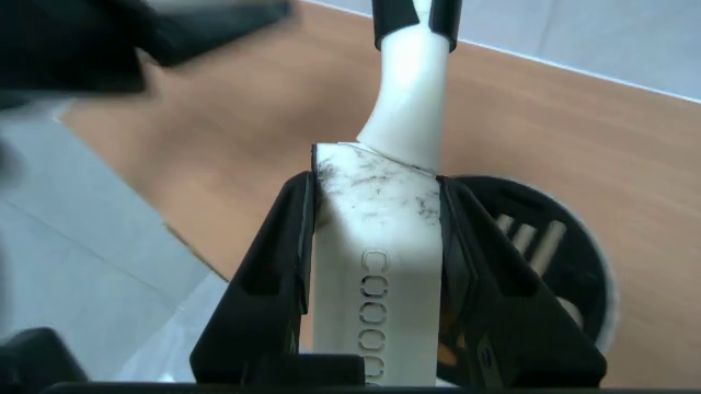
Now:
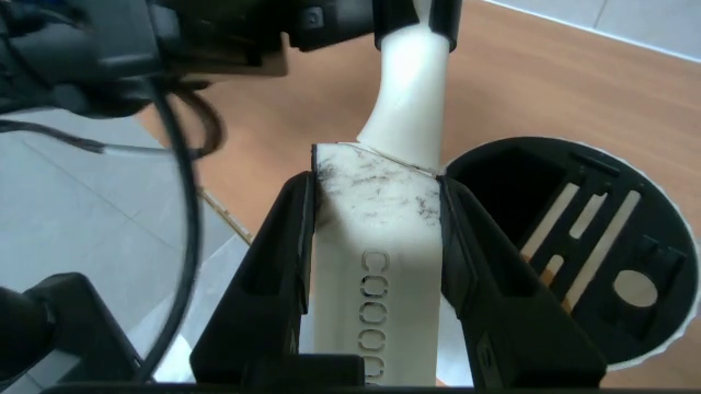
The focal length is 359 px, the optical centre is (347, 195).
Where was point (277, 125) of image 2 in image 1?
[248, 163]
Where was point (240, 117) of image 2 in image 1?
[211, 157]
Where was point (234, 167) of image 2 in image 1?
[206, 208]
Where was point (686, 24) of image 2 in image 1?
[615, 54]
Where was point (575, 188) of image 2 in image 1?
[507, 218]
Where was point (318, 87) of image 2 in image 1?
[286, 124]
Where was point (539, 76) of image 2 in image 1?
[493, 104]
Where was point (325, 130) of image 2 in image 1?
[294, 166]
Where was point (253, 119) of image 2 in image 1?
[224, 159]
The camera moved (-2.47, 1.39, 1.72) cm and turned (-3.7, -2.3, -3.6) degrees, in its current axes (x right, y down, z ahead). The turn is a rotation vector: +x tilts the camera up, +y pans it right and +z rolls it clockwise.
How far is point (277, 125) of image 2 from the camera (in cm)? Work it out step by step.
In image 1: (248, 163)
Lens distortion: small
Without the rotation = (248, 163) rotated by (3.7, 2.3, 3.6) degrees = (265, 134)
Shift in x = 265 - 277 = -12 px
Pixels from centre = 265 - 347 = -82 px
Depth = (focal length * move right - pixels from centre * move ahead) / shift = (359 * (-2.47) - (-82) * 1.72) / (-12) = (-886.73 - (-141.04)) / (-12) = -745.69 / (-12) = 62.1 cm
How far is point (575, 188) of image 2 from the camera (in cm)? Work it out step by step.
In image 1: (507, 218)
Lens distortion: small
Without the rotation = (507, 218) rotated by (3.7, 2.3, 3.6) degrees = (523, 206)
Shift in x = 523 - 575 = -52 px
Pixels from centre = 523 - 347 = 176 px
Depth = (focal length * move right - pixels from centre * move ahead) / shift = (359 * (-2.47) - 176 * 1.72) / (-52) = (-886.73 - 302.72) / (-52) = -1189.45 / (-52) = 22.9 cm
